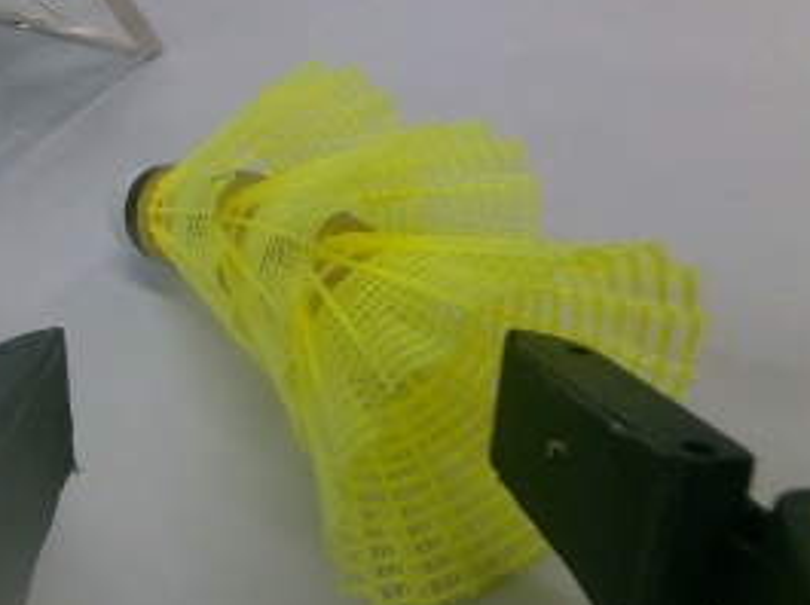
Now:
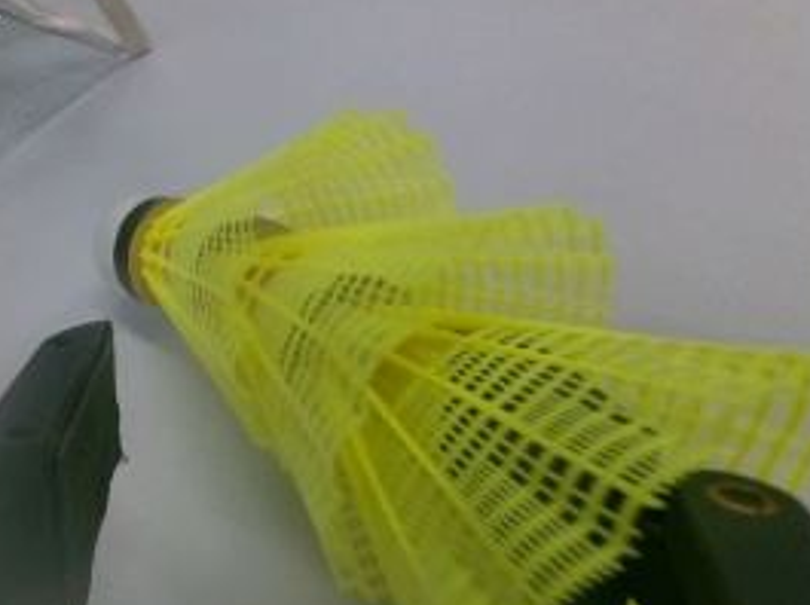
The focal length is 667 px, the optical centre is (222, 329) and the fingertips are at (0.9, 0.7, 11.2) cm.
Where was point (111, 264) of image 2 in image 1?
[123, 226]
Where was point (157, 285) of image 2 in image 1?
[160, 234]
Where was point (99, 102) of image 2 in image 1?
[116, 99]
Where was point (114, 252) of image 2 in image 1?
[125, 215]
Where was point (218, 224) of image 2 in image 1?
[209, 177]
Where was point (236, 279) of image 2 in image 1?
[223, 216]
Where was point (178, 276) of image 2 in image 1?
[177, 218]
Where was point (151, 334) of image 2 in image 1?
[156, 286]
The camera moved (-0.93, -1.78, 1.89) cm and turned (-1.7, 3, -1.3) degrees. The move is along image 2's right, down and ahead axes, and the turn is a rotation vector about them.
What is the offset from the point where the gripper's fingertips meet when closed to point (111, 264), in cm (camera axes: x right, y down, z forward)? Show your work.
Match in image 1: (123, 226)
Lens distortion: small
Without the rotation = (123, 226) rotated by (1.7, -3, 1.3) degrees = (89, 202)
Parallax in y = 202 - 264 = -62 px
Pixels from centre = 202 - 329 = -127 px
Depth = (focal length * move down - pixels from centre * move ahead) / parallax = (667 * (-1.78) - (-127) * 1.89) / (-62) = (-1187.26 - (-240.03)) / (-62) = -947.23 / (-62) = 15.3 cm
Right of the camera = (x - centre x) * depth / focal length = (111 - 222) * 15.3 / 667 = -2.5 cm
Down from the camera = (y - centre y) * depth / focal length = (264 - 329) * 15.3 / 667 = -1.5 cm
From the fingertips = (right, down, depth) - fingertips = (-2.5, -1.5, 15.3) - (0.9, 0.7, 11.2) = (-3.4, -2.2, 4.1) cm
Between the fingers? no
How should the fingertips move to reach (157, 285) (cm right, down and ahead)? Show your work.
Match in image 1: (160, 234)
Lens distortion: small
Without the rotation = (160, 234) rotated by (1.7, -3, 1.3) degrees = (127, 211)
Parallax in y = 211 - 285 = -74 px
Pixels from centre = 211 - 329 = -118 px
Depth = (focal length * move down - pixels from centre * move ahead) / parallax = (667 * (-1.78) - (-118) * 1.89) / (-74) = (-1187.26 - (-223.02)) / (-74) = -964.24 / (-74) = 13.0 cm
Right of the camera = (x - centre x) * depth / focal length = (157 - 222) * 13.0 / 667 = -1.3 cm
Down from the camera = (y - centre y) * depth / focal length = (285 - 329) * 13.0 / 667 = -0.9 cm
From the fingertips = (right, down, depth) - fingertips = (-1.3, -0.9, 13.0) - (0.9, 0.7, 11.2) = (-2.2, -1.6, 1.8) cm
Between the fingers? no
